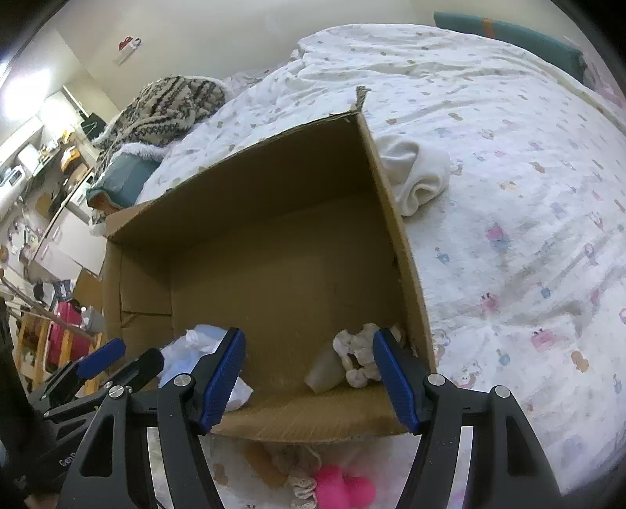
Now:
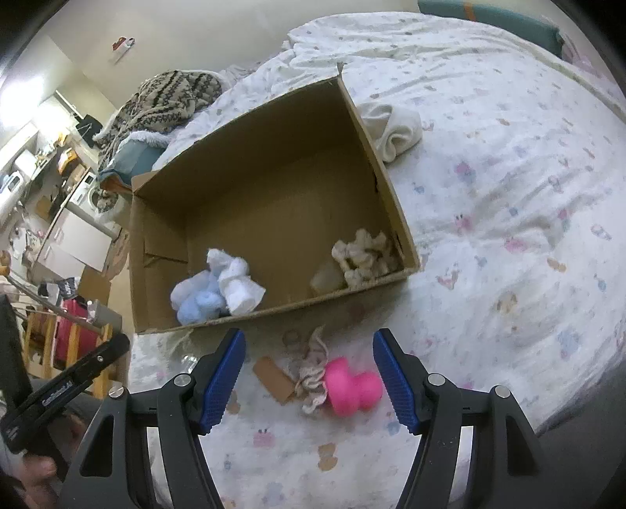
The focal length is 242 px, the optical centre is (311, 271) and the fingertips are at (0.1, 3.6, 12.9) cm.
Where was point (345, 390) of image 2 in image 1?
[336, 500]
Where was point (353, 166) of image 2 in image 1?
[368, 224]
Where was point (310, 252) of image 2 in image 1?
[307, 330]
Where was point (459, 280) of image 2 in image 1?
[477, 383]
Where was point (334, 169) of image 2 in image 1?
[343, 227]
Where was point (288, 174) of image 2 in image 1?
[288, 226]
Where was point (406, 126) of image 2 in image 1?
[435, 174]
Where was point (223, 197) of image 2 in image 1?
[212, 244]
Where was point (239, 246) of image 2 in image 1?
[227, 310]
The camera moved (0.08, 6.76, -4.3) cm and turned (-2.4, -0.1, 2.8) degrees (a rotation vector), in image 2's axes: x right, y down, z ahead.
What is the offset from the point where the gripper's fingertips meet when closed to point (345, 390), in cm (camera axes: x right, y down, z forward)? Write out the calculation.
Match in image 1: (336, 500)
Lens distortion: too large to triangulate
Estimated depth ≈ 15.5 cm
Right of the camera ≈ 2.4 cm
Down from the camera ≈ 8.4 cm
From the fingertips = (right, down, depth) - fingertips = (2.4, 8.4, 15.5) - (0.1, 3.6, 12.9) = (2.3, 4.8, 2.6) cm
Would the fingertips close on that exact spot? no
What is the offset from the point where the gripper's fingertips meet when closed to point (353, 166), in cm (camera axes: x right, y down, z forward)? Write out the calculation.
Match in image 1: (368, 224)
Lens distortion: too large to triangulate
Estimated depth ≈ 25.6 cm
Right of the camera ≈ 4.9 cm
Down from the camera ≈ -12.1 cm
From the fingertips = (right, down, depth) - fingertips = (4.9, -12.1, 25.6) - (0.1, 3.6, 12.9) = (4.8, -15.7, 12.7) cm
Would the fingertips close on that exact spot? no
